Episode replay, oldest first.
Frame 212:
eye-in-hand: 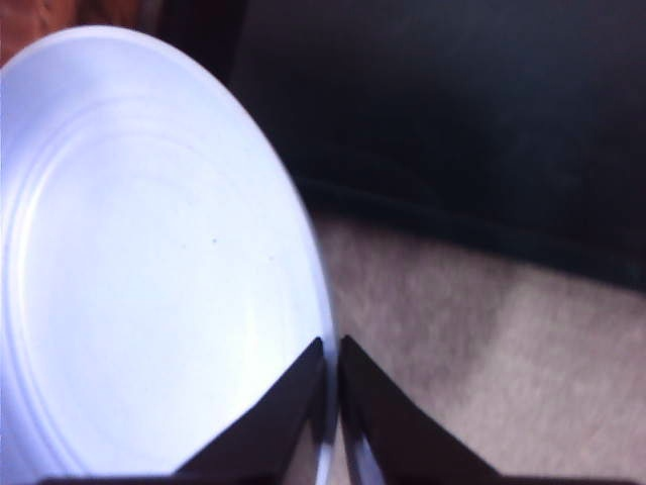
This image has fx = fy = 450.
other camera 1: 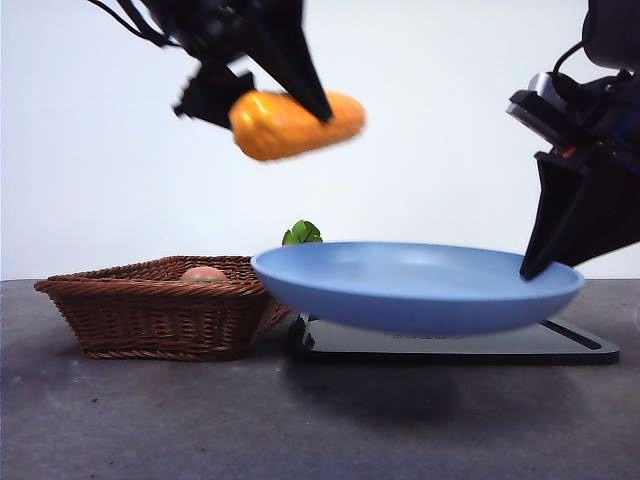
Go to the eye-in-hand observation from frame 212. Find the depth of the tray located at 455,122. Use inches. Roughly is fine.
7
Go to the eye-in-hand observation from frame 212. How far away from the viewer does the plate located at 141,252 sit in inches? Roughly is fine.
6
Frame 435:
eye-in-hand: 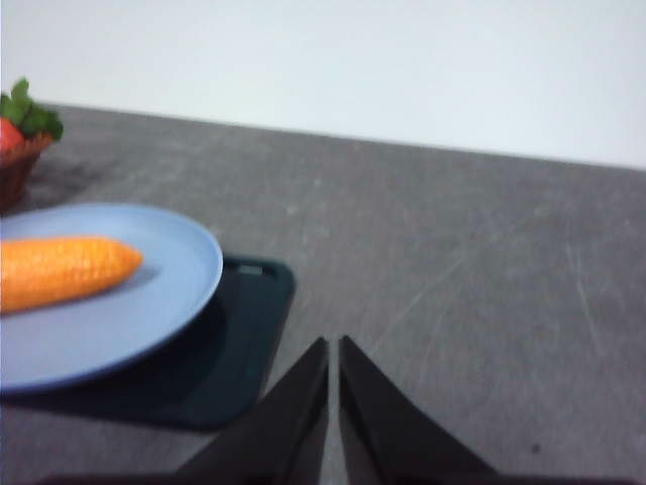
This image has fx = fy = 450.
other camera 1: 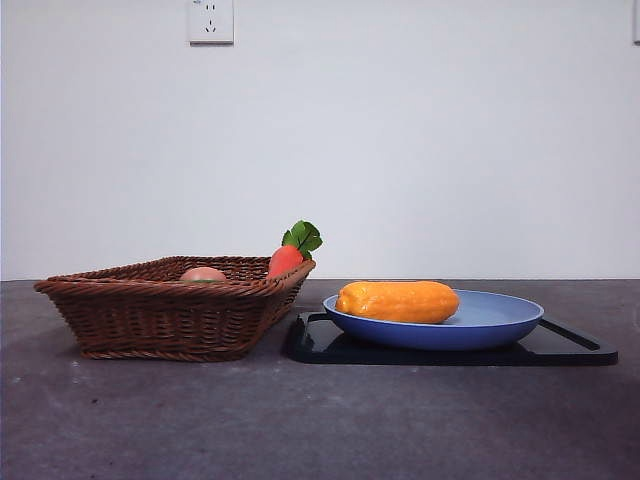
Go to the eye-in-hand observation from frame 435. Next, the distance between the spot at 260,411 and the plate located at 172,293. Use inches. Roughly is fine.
11
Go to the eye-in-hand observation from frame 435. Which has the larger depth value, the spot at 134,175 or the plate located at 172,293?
spot at 134,175
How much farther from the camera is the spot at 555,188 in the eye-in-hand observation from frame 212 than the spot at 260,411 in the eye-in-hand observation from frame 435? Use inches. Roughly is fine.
3
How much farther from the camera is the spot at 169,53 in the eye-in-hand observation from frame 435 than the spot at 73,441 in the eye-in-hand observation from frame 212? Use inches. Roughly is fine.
21
